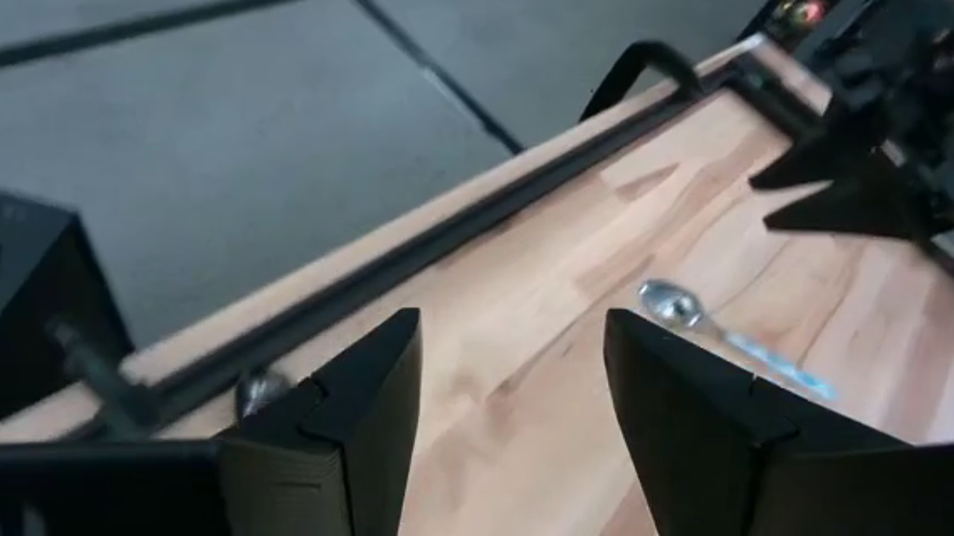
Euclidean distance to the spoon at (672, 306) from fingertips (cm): 37.0
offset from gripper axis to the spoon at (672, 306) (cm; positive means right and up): [15.8, -14.7]
